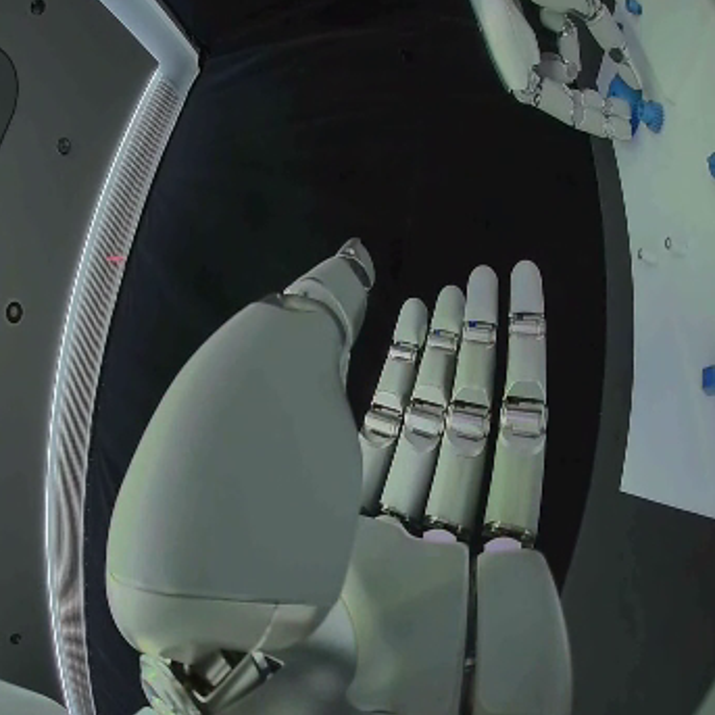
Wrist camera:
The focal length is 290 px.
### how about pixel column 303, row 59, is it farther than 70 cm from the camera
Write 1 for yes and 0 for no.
1

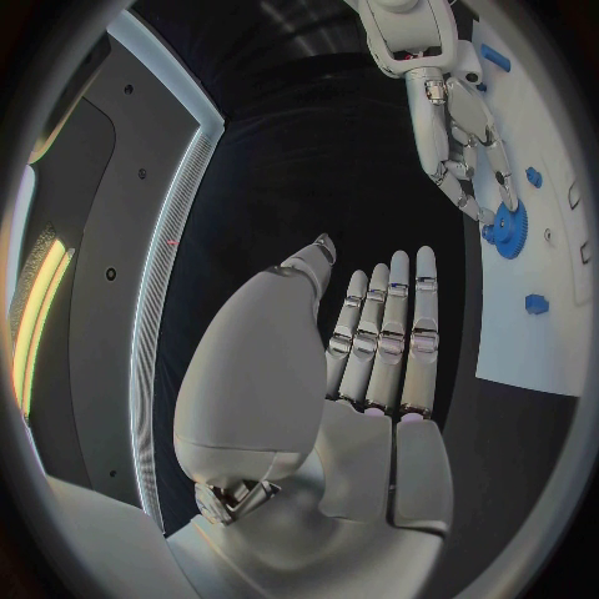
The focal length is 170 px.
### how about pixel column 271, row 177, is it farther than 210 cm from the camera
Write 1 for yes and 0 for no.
0

